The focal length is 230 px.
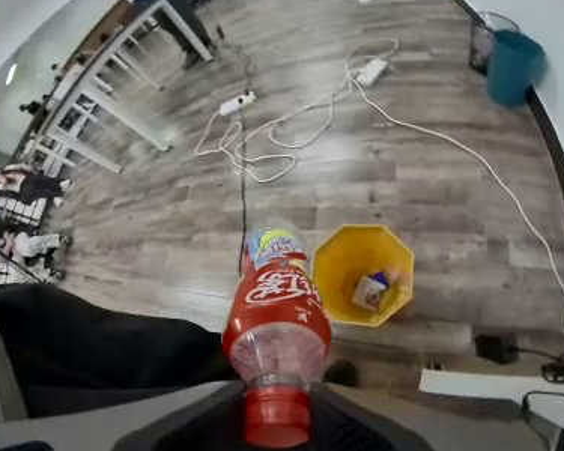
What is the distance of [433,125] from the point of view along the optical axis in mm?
925

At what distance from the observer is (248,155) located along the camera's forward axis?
49.20 inches

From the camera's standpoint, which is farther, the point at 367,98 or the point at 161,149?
the point at 161,149

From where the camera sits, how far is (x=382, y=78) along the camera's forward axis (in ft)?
3.765

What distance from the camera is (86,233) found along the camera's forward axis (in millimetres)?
1860

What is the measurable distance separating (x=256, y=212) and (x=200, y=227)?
33.6 centimetres

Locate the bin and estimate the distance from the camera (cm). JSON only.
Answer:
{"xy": [363, 277], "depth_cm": 76.3}

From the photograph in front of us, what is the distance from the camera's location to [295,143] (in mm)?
1157

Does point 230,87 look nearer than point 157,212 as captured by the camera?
No

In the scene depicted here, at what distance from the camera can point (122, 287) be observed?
128.1 centimetres

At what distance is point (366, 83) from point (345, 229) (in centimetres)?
100.3

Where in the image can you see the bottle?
(278, 320)

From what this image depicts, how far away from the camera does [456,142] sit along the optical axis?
33.62 inches

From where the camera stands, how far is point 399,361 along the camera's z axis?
606 millimetres

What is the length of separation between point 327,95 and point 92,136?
3.998m

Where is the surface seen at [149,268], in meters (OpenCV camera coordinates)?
(-0.800, 0.233, 1.229)

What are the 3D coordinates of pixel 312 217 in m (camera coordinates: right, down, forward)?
(0.125, -0.036, 0.951)

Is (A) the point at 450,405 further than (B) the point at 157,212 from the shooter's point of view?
No

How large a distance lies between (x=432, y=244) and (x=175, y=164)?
1.579 metres
